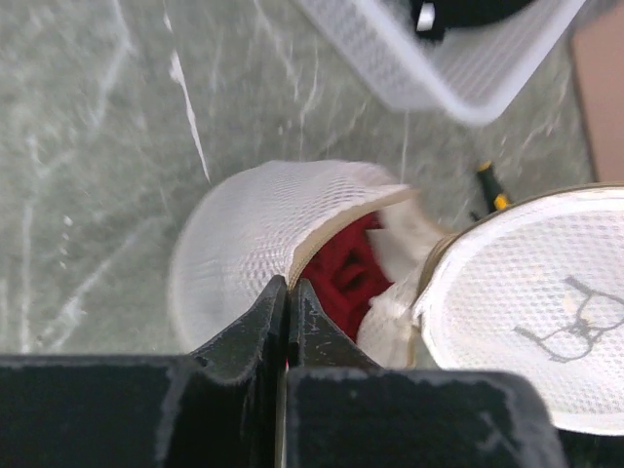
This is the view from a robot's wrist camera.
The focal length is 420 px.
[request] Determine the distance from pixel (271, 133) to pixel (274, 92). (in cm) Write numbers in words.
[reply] Four centimetres.
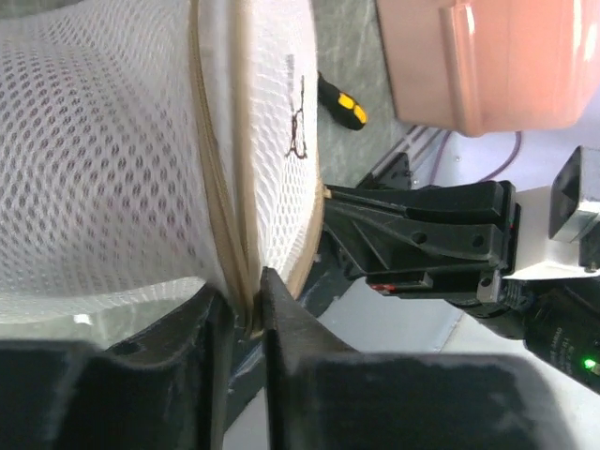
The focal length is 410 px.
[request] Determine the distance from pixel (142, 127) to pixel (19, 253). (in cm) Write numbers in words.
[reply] Six centimetres.
